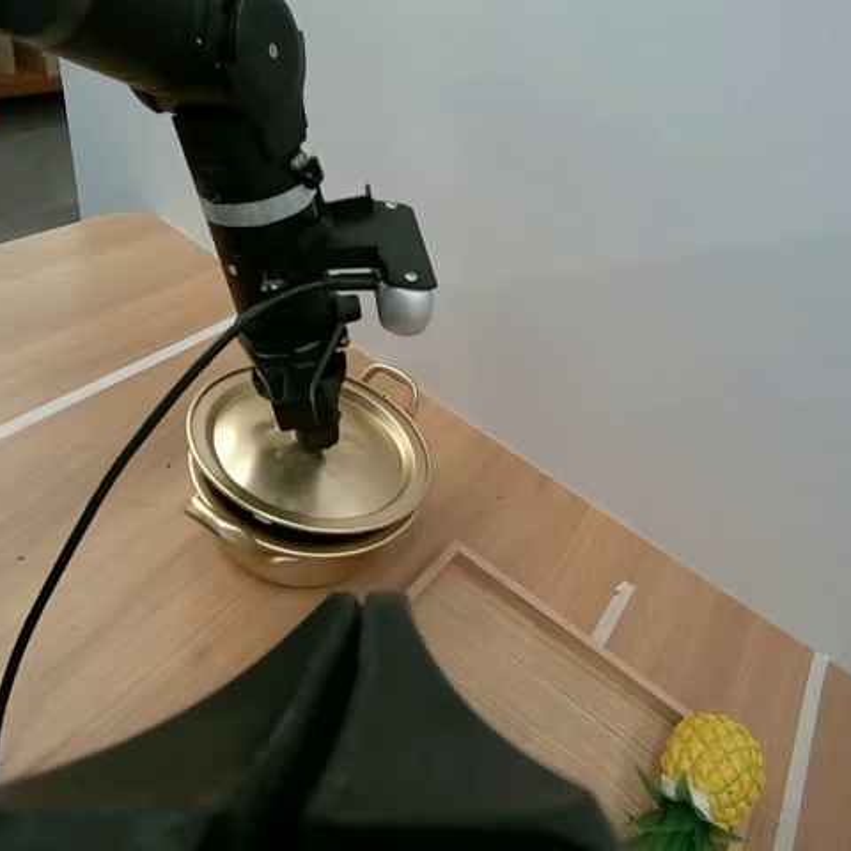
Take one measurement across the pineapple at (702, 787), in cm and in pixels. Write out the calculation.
Actual span ~ 7.2 cm
Edges: (640, 775), (756, 798)
Span in the image = sqrt((756 - 640)**2 + (798 - 775)**2) = 118 px
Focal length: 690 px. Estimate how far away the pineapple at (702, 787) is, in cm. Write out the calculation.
Depth = focal length * actual span / span in the image = 690 * 7.2 / 118 = 42.1 cm
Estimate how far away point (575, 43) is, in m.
0.452
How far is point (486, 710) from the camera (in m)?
0.450
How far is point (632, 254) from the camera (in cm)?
50.1
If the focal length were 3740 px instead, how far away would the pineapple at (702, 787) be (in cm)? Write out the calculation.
Depth = focal length * actual span / span in the image = 3740 * 7.2 / 118 = 228.2 cm
